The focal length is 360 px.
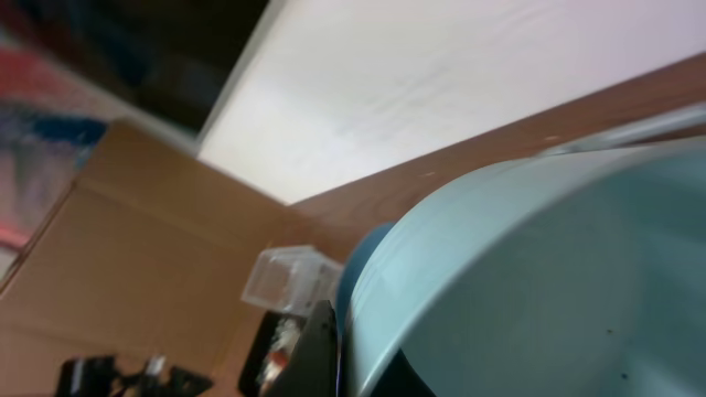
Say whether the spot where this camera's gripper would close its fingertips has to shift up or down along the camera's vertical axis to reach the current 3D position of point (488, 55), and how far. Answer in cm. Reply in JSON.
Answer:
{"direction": "up", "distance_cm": 21.3}

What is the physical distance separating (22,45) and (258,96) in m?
0.784

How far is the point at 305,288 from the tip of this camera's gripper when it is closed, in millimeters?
597

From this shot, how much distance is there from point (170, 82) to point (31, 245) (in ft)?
1.861

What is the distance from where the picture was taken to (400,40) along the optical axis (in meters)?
0.476

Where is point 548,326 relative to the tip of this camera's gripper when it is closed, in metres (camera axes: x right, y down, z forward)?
(0.069, 0.010, 0.028)

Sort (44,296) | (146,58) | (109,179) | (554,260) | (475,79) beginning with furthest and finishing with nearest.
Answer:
(109,179), (44,296), (146,58), (475,79), (554,260)

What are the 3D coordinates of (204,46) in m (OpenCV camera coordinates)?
(-0.296, -0.306, 0.724)

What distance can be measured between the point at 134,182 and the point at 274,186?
41.6 cm

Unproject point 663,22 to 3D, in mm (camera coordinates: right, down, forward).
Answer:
(308, -171, 348)

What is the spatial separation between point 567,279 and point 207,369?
1230 mm

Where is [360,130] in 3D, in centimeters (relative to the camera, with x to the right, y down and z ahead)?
(2.0, -13.1, 70.6)

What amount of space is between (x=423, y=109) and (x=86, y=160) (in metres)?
0.976

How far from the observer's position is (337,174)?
927 millimetres

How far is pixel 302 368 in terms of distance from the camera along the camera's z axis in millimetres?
63

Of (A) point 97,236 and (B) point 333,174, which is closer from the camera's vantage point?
(B) point 333,174

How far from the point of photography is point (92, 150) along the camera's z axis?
3.366 ft

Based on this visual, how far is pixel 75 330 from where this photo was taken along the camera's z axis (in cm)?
95.7

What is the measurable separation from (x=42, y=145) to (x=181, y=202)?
381 millimetres

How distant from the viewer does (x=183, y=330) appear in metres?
1.091

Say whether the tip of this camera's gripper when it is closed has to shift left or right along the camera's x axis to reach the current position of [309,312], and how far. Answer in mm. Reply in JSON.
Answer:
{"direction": "left", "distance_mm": 76}

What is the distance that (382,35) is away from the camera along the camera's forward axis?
0.482 meters

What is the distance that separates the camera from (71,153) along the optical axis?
0.998 metres

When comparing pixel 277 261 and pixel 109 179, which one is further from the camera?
pixel 109 179

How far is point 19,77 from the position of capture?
0.957 metres

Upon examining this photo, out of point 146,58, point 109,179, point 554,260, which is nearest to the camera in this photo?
point 554,260
